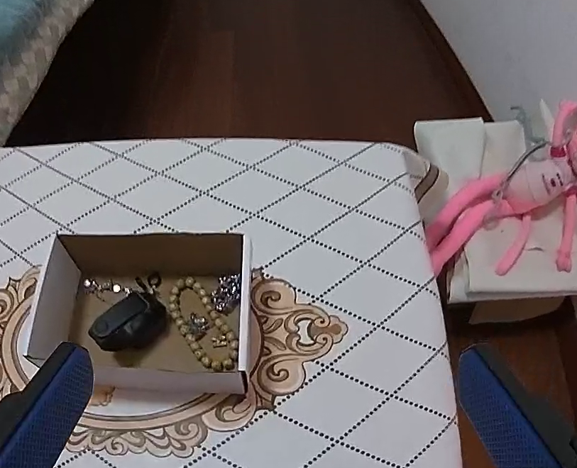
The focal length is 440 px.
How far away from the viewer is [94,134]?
3.754 feet

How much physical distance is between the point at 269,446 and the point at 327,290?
0.514 ft

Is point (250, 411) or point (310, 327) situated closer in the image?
point (250, 411)

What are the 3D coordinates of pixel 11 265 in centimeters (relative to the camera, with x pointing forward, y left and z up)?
(40.9, 30.1, -3.7)

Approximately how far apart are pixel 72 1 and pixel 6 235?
658mm

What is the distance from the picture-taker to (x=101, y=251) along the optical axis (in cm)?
37.5

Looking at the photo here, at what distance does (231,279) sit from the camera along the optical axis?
40.0 centimetres

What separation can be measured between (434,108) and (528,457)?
134.1 cm

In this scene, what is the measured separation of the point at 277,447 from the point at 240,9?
1.626 m

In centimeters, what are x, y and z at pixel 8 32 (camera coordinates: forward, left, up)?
(54.1, 44.8, 32.1)

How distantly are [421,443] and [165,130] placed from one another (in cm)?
105.3

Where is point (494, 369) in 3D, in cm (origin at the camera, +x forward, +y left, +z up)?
(9.2, -4.9, -3.2)

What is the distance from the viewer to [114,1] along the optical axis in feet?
5.263

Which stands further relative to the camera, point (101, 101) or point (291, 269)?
point (101, 101)

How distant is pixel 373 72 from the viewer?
4.443 ft

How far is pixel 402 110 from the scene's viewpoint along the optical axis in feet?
4.123

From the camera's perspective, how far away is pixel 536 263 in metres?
0.727

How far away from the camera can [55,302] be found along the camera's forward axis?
346mm

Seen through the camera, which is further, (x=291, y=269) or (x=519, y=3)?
(x=519, y=3)

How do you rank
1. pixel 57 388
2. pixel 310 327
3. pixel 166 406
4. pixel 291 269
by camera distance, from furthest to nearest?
pixel 291 269, pixel 310 327, pixel 166 406, pixel 57 388

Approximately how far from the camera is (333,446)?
1.094 feet

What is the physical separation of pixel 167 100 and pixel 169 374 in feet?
3.568

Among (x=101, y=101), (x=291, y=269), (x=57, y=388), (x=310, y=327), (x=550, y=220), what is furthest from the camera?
(x=101, y=101)
